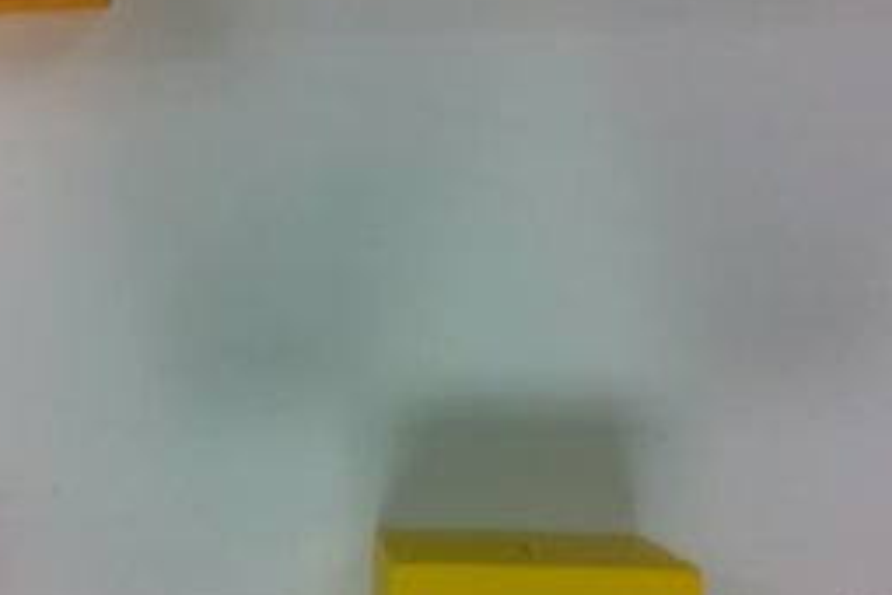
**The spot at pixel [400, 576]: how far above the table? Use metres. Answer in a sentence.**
Its height is 0.032 metres.

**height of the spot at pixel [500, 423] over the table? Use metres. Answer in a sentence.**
Its height is 0.000 metres.

